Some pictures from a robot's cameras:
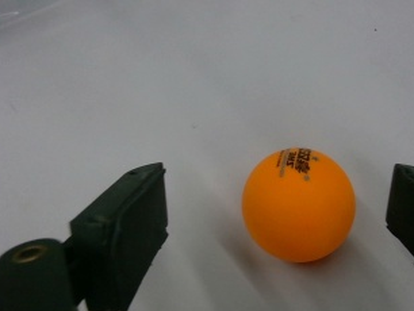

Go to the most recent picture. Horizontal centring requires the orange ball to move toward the left.
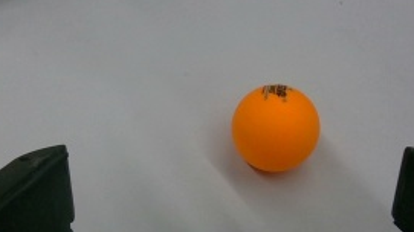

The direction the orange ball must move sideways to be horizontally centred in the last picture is left.
